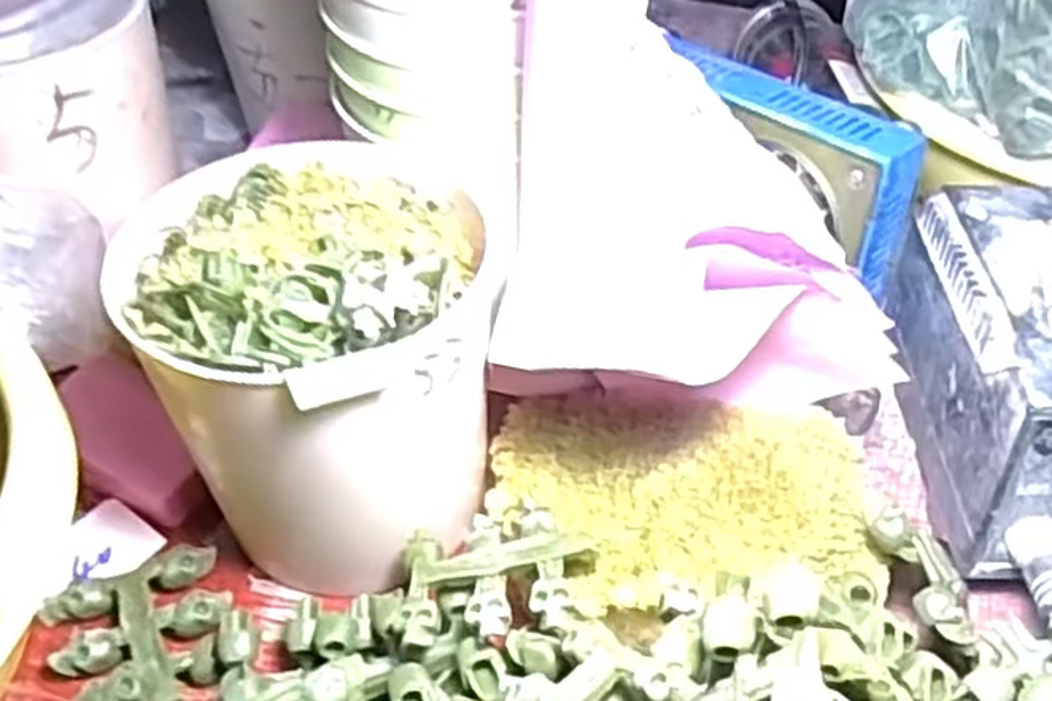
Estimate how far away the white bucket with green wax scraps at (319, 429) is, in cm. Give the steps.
Endpoints: (304, 143), (307, 593)
Physical size ≈ 15.4 cm
Size in pixels = √((307 - 304)² + (593 - 143)²) = 450 px
Focal length ≈ 1040 px
Depth = focal length × physical size / size in pixels = 1040 × 15.4 / 450 = 35.6 cm
